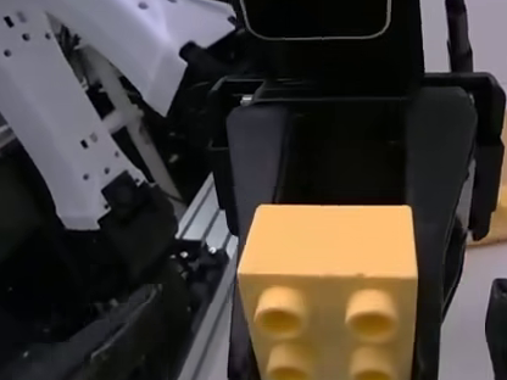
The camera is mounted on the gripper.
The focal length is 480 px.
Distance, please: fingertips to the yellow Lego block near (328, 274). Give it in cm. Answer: 1.6 centimetres
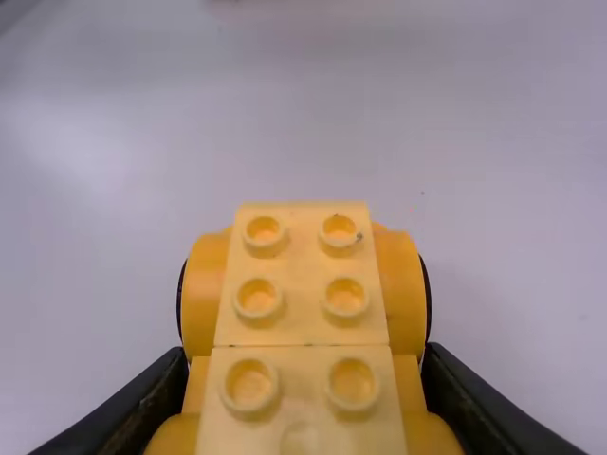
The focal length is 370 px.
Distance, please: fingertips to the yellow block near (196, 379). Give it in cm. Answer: 2.9 centimetres
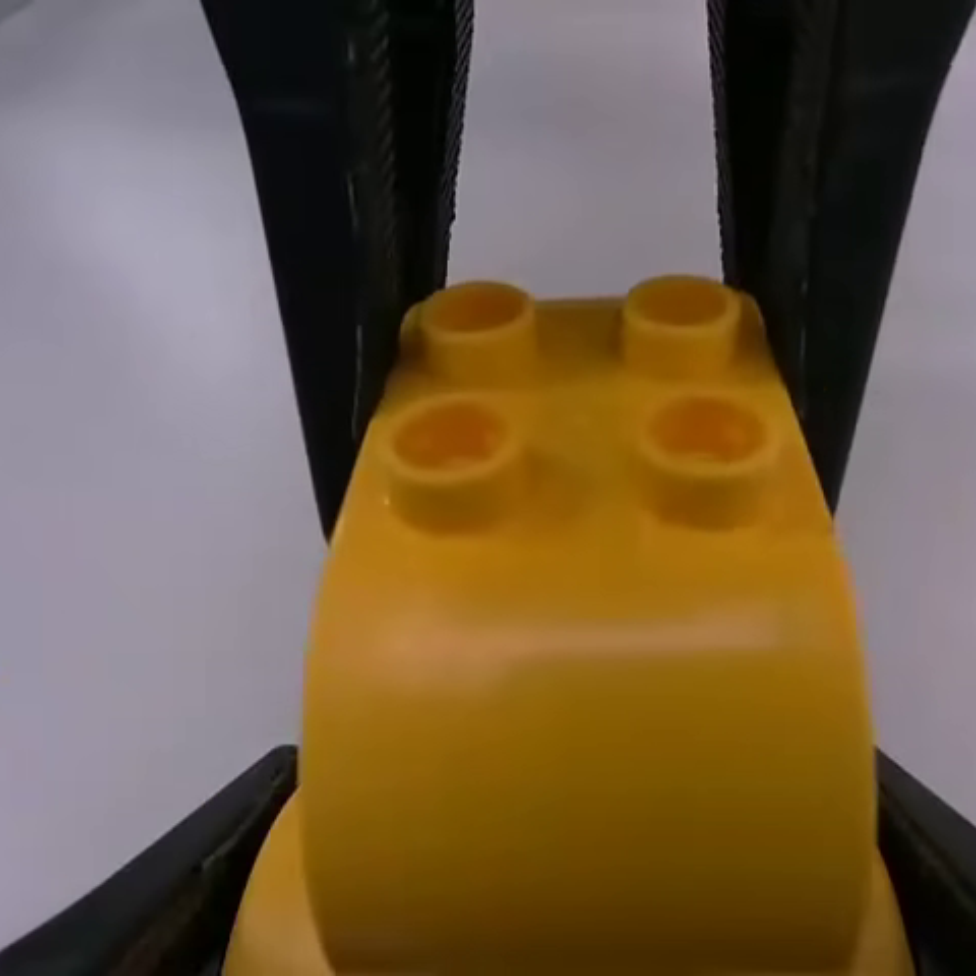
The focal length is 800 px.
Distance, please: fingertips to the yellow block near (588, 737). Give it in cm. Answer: 5.1 centimetres
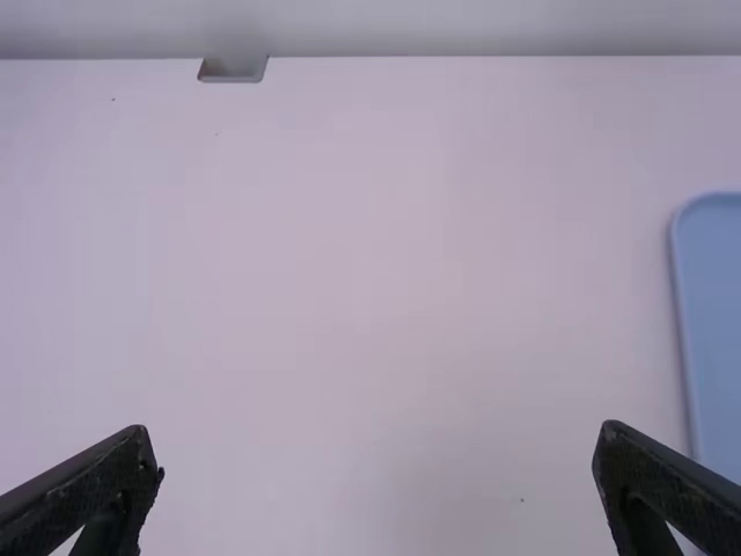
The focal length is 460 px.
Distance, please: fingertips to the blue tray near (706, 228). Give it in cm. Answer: 31.6 centimetres
